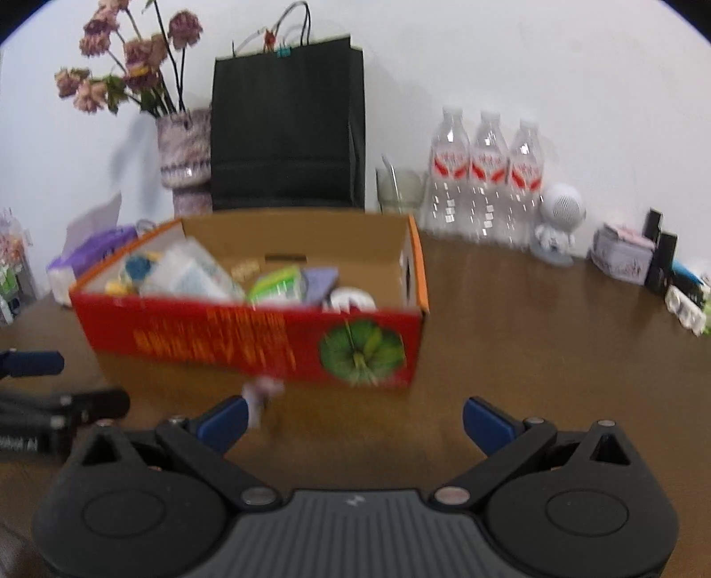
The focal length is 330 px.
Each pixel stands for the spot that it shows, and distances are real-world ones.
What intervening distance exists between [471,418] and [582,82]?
61.7 cm

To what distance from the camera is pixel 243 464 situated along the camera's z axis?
0.186 m

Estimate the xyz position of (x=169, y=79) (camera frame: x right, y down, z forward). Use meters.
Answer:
(-0.374, -0.480, 0.443)

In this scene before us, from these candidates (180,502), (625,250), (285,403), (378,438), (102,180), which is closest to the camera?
(180,502)

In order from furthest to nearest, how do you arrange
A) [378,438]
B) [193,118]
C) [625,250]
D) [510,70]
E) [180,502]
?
[193,118]
[625,250]
[510,70]
[378,438]
[180,502]

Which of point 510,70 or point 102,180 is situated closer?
point 510,70

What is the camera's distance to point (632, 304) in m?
0.375

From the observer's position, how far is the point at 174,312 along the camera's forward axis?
22.0cm

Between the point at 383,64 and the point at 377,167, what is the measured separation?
19.9 centimetres

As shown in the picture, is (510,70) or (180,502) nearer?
(180,502)

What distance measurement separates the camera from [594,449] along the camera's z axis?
64mm

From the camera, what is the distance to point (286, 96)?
0.415 meters

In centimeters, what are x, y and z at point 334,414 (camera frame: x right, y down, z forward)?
(-1.6, 6.5, 22.5)

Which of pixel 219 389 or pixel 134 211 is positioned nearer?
pixel 219 389

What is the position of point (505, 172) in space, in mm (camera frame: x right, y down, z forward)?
(236, -238, 453)

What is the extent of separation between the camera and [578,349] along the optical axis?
28.6cm

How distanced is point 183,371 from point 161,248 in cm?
22.3

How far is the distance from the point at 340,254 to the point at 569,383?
0.313m

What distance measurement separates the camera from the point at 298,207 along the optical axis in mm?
506

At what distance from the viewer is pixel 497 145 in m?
0.439

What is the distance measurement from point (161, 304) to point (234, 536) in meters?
0.220

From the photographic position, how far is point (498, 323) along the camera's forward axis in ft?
1.062

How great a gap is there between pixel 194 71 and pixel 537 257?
0.782m
